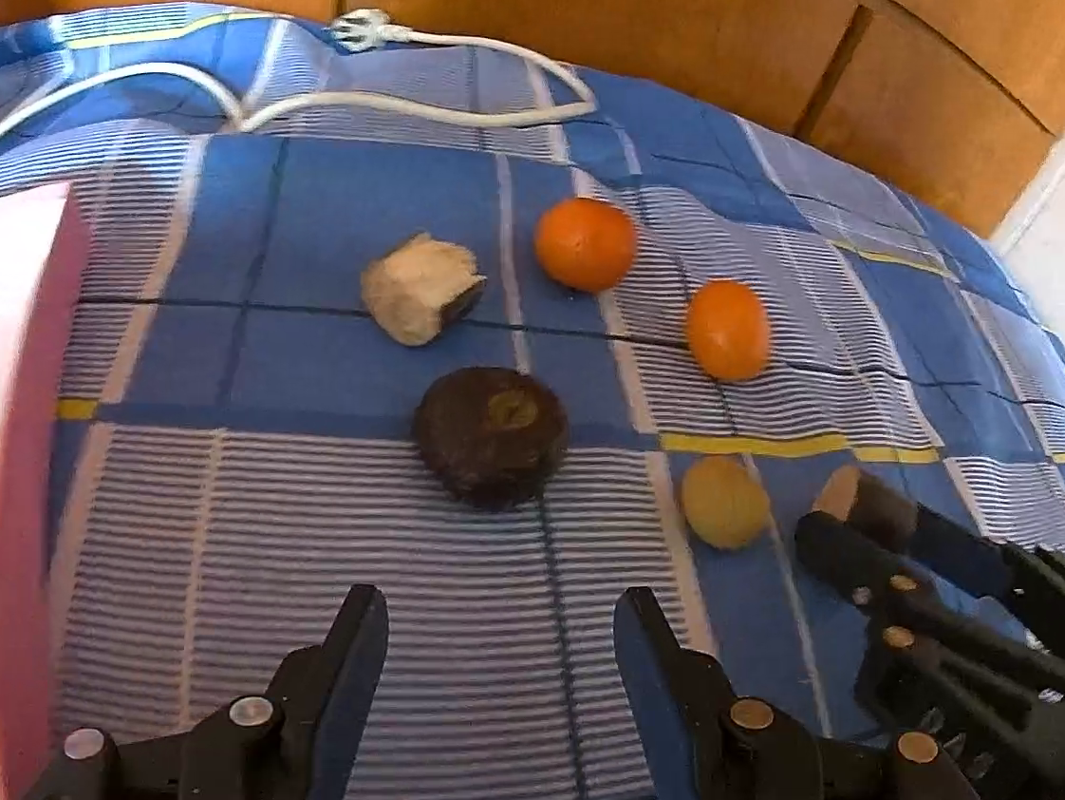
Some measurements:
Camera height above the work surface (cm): 13.9
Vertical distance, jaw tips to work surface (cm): 1.5
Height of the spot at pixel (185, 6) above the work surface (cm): 4.3
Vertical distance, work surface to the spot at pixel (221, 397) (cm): 0.0
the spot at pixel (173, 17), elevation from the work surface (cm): 3.6
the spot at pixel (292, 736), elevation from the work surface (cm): 5.4
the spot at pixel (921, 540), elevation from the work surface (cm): 2.7
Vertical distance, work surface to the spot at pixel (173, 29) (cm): 2.8
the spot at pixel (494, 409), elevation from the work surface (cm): 2.0
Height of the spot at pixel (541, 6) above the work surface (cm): 5.8
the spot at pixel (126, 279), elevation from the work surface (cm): 0.0
